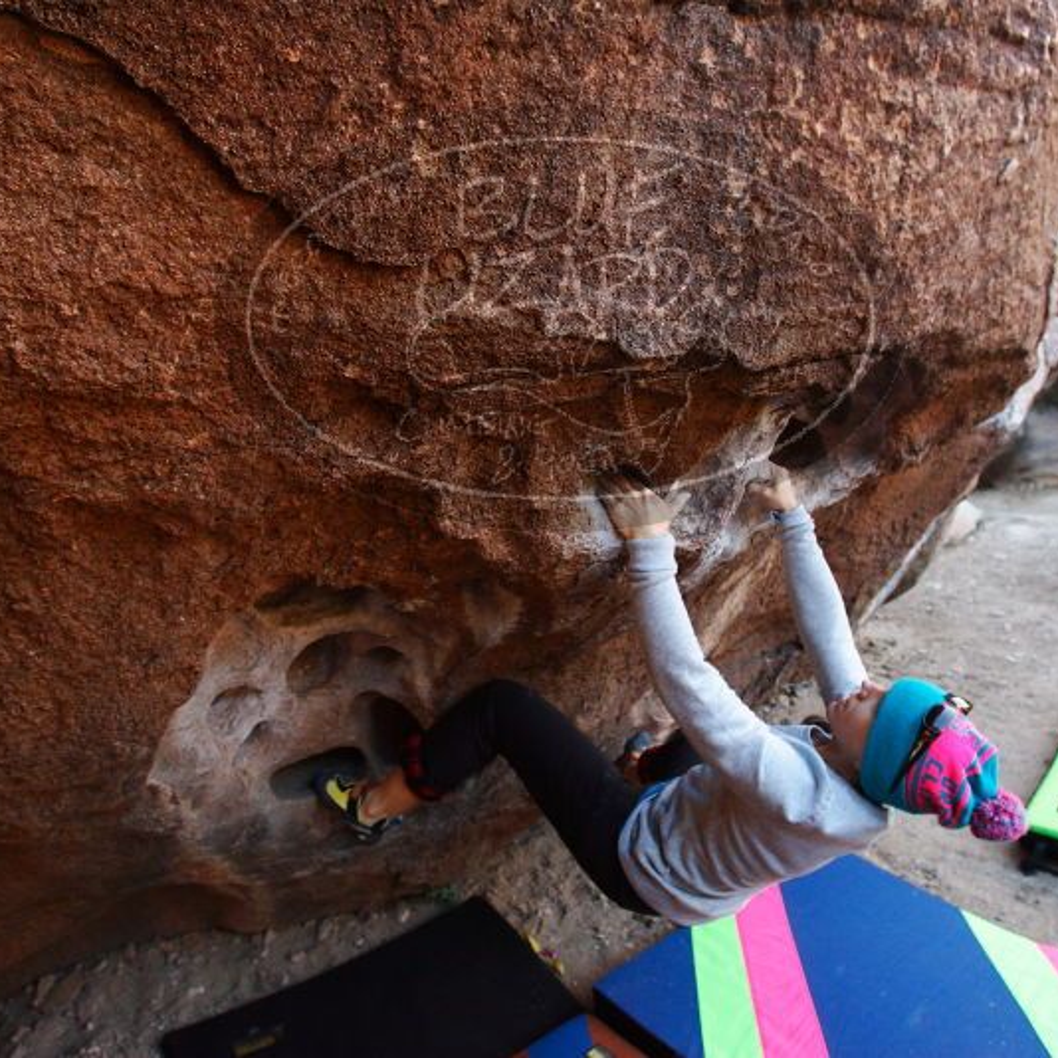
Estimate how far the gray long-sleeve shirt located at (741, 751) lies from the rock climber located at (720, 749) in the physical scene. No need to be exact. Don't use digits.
four centimetres
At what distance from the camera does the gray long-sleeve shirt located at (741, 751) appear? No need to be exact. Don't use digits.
one hundred seventy-nine centimetres
